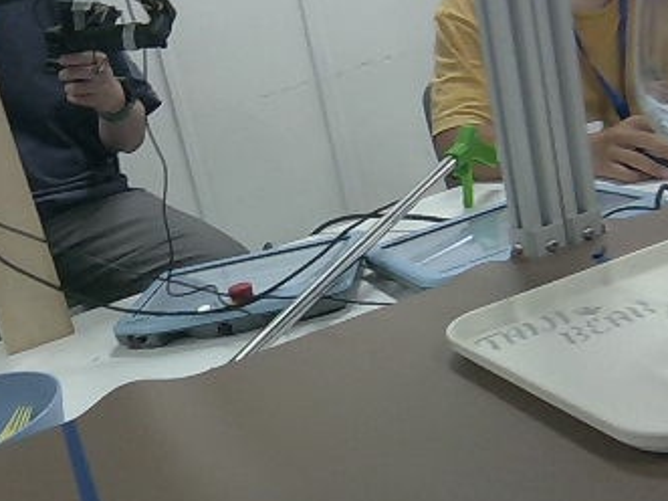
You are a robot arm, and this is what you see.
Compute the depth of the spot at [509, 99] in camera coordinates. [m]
0.71 m
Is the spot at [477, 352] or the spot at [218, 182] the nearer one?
The spot at [477, 352]
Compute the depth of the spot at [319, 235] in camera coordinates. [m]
1.34 m
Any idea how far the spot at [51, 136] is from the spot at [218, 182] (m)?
1.04 m
